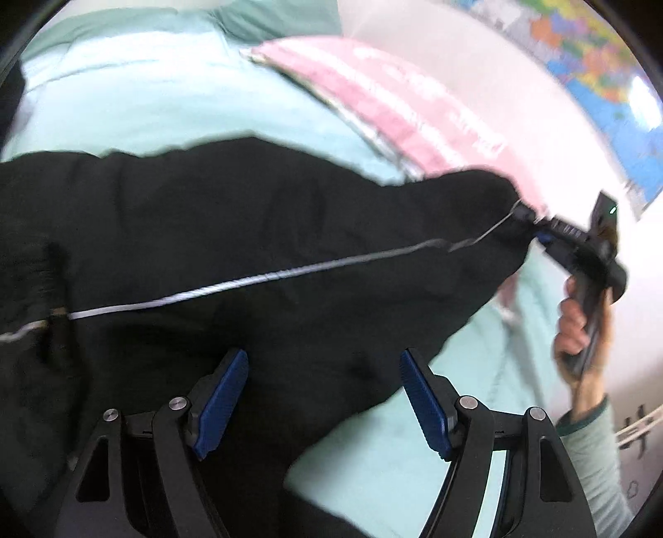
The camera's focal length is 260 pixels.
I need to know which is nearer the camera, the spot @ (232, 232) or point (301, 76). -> spot @ (232, 232)
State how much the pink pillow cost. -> Can't tell from the photo.
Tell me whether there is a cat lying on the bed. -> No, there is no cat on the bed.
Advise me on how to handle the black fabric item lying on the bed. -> Pinch a fold of the cloth gently and lift it slowly so it doesn't snag or bunch up.
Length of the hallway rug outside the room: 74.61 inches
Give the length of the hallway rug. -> 74.61 inches
